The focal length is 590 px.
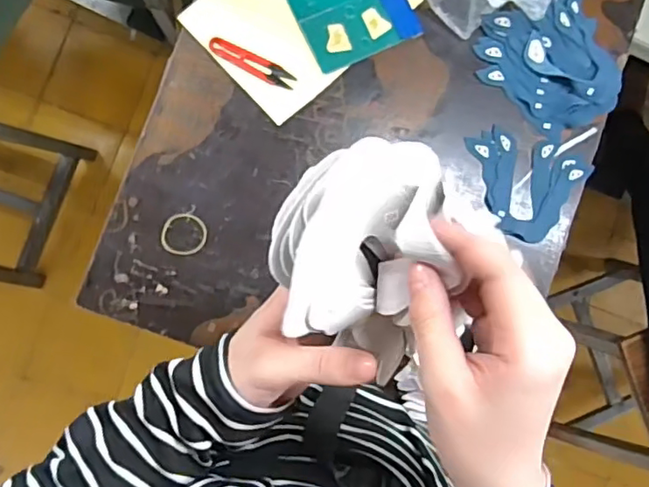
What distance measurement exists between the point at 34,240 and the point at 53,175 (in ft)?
0.456

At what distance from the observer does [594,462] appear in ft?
4.576

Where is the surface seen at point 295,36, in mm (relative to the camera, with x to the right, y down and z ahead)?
(-32, -234, 679)

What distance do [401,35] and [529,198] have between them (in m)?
0.243

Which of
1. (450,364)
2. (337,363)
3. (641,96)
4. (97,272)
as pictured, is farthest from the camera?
(641,96)

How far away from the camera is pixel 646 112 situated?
1396 millimetres

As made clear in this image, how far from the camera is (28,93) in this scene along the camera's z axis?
1.361m

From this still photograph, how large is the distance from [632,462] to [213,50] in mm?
1103

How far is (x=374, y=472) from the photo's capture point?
0.383 m

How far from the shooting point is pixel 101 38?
53.71 inches

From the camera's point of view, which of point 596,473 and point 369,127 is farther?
point 596,473

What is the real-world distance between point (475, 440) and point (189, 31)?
0.562 m

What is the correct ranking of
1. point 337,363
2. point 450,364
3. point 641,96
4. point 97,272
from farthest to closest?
point 641,96
point 97,272
point 337,363
point 450,364

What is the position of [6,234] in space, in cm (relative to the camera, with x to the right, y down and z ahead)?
(-66.2, -1.8, 132.4)

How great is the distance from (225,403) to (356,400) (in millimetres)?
161

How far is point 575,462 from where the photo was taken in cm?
142.1

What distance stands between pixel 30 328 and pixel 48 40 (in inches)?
25.31

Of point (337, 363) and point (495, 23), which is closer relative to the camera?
point (337, 363)

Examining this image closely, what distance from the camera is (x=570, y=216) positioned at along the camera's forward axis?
68.2cm

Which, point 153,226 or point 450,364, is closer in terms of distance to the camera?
point 450,364

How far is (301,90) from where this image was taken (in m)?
0.677

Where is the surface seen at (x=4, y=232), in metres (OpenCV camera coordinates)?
(-0.665, -0.024, 1.324)

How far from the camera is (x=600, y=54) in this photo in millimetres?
679
